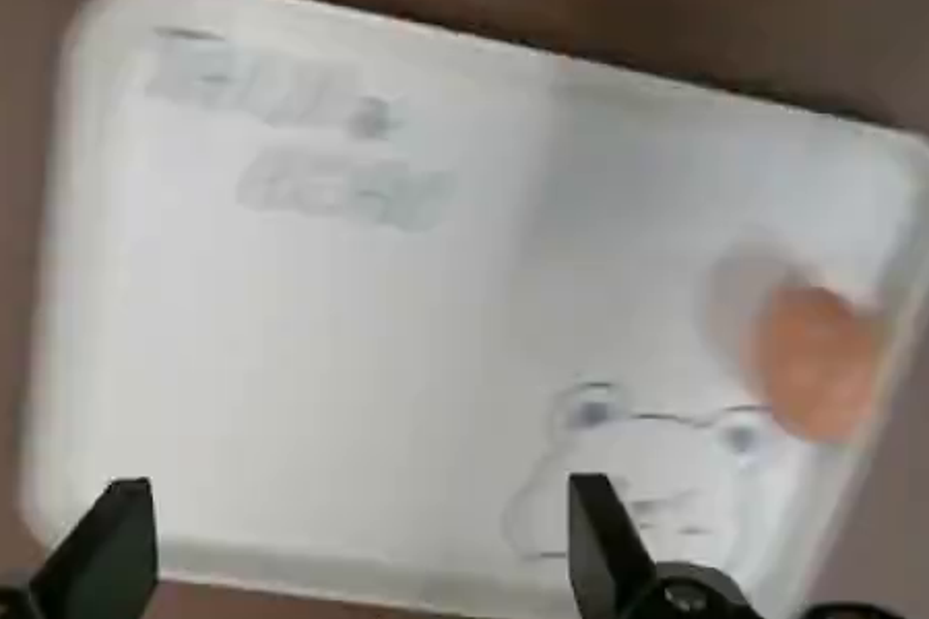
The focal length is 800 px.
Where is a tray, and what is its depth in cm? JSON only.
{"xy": [370, 308], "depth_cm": 29.0}
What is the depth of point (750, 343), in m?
0.305
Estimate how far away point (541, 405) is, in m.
0.307
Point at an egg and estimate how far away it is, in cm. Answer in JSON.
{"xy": [812, 355], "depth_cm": 27.7}
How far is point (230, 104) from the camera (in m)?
0.266
